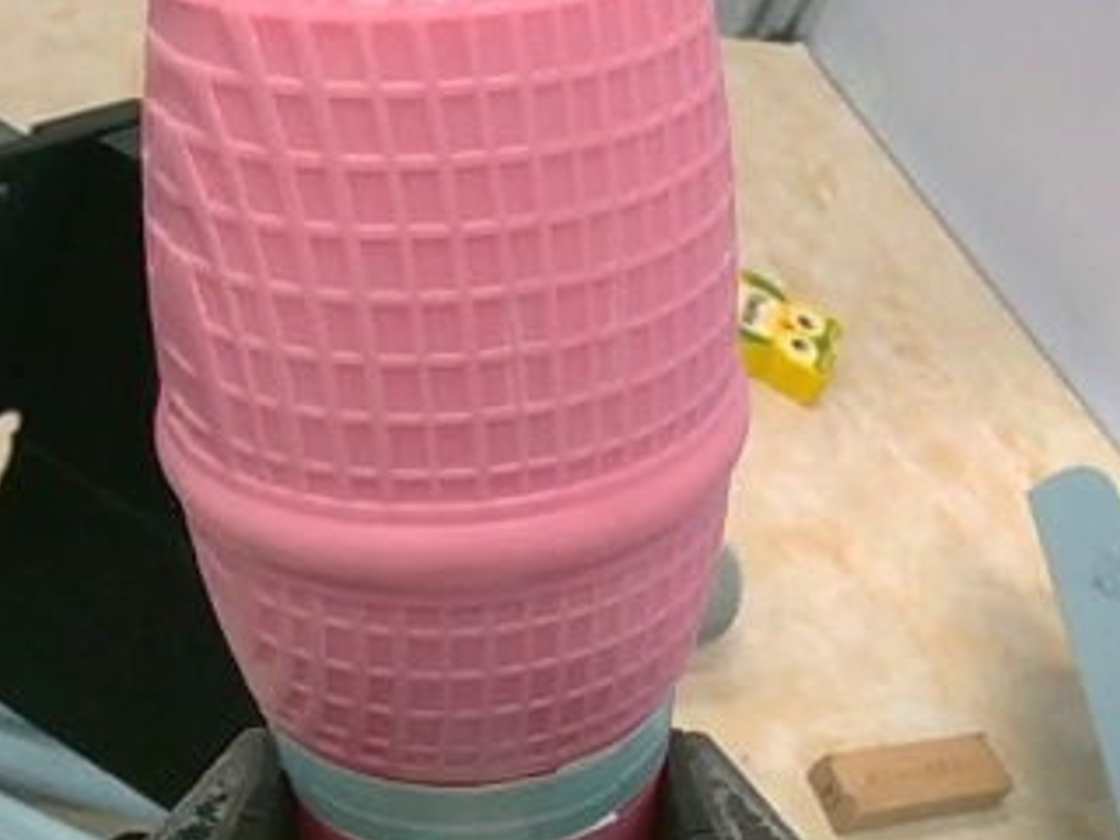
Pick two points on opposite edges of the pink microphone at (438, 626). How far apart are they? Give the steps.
Real size ~ 3.6 cm
Opposite edges: (233, 638), (701, 611)
Size in the image = sqrt((701 - 233)**2 + (638 - 611)**2) = 469 px
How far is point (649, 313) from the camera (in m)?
0.10
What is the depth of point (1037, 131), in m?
0.81
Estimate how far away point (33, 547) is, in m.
0.24
